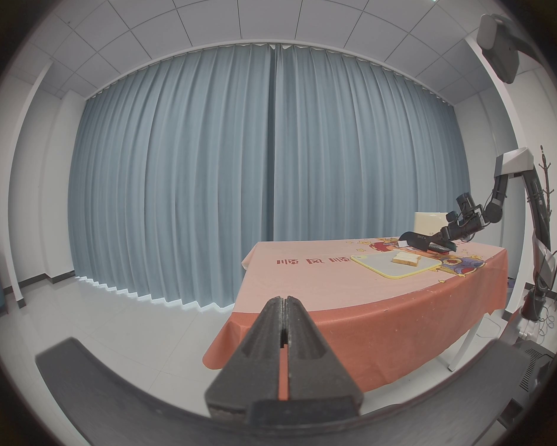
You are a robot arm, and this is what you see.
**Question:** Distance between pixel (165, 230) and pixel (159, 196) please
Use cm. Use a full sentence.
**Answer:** The distance of pixel (165, 230) from pixel (159, 196) is about 32 cm.

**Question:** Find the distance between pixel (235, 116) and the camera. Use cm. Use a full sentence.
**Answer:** Pixel (235, 116) appears at a camera distance of 117 cm.

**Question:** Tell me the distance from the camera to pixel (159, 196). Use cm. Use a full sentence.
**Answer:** As far as I can tell, pixel (159, 196) is 118 cm from the camera.

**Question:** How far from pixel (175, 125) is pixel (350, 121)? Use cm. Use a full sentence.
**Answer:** In the real scene, pixel (350, 121) and pixel (175, 125) are separated by 169 cm, point to point.

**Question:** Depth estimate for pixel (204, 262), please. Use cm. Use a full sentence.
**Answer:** Measured from the camera, pixel (204, 262) is 130 cm away.

